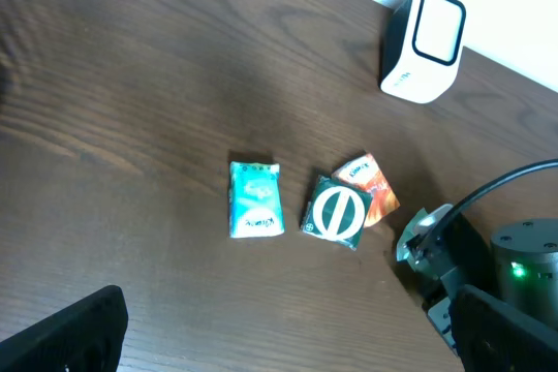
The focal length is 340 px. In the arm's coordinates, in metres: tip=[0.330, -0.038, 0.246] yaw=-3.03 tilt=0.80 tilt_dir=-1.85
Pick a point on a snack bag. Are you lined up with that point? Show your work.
Snack bag: pixel (360, 174)
Spot straight below the gripper: (187, 285)
Offset right in the picture ≈ 0.179 m
Offset up in the picture ≈ 0.126 m
Picture right, in the arm's axes = (cos(yaw), sin(yaw)) = (cos(-3.03), sin(-3.03)) = (-0.994, -0.111)
Picture up, in the arm's axes = (-sin(yaw), cos(yaw)) = (0.111, -0.994)
Move = offset right × picture right + offset up × picture up = 0.179 × (-0.994, -0.111) + 0.126 × (0.111, -0.994) = (-0.164, -0.145) m
Goal = tip + move = (0.330, -0.038) + (-0.164, -0.145) = (0.166, -0.183) m
Distance to move = √((-0.164)² + (-0.145)²) = 0.219 m
Lined up (within 0.02 m)? 0.219 ≥ 0.02, so no
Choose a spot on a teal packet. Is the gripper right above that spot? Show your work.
Teal packet: pixel (256, 212)
Spot straight below the gripper: (187, 285)
Offset right in the picture ≈ 0.056 m
Offset up in the picture ≈ 0.070 m
Picture right, in the arm's axes = (cos(yaw), sin(yaw)) = (cos(-3.03), sin(-3.03)) = (-0.994, -0.111)
Picture up, in the arm's axes = (-sin(yaw), cos(yaw)) = (0.111, -0.994)
Move = offset right × picture right + offset up × picture up = 0.056 × (-0.994, -0.111) + 0.070 × (0.111, -0.994) = (-0.048, -0.076) m
Goal = tip + move = (0.330, -0.038) + (-0.048, -0.076) = (0.282, -0.114) m
Distance to move = √((-0.048)² + (-0.076)²) = 0.090 m
Lined up (within 0.02 m)? 0.090 ≥ 0.02, so no
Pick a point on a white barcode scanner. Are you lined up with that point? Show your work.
White barcode scanner: pixel (422, 50)
Spot straight below the gripper: (187, 285)
Offset right in the picture ≈ 0.249 m
Offset up in the picture ≈ 0.283 m
Picture right, in the arm's axes = (cos(yaw), sin(yaw)) = (cos(-3.03), sin(-3.03)) = (-0.994, -0.111)
Picture up, in the arm's axes = (-sin(yaw), cos(yaw)) = (0.111, -0.994)
Move = offset right × picture right + offset up × picture up = 0.249 × (-0.994, -0.111) + 0.283 × (0.111, -0.994) = (-0.216, -0.309) m
Goal = tip + move = (0.330, -0.038) + (-0.216, -0.309) = (0.114, -0.347) m
Distance to move = √((-0.216)² + (-0.309)²) = 0.377 m
Lined up (within 0.02 m)? 0.377 ≥ 0.02, so no
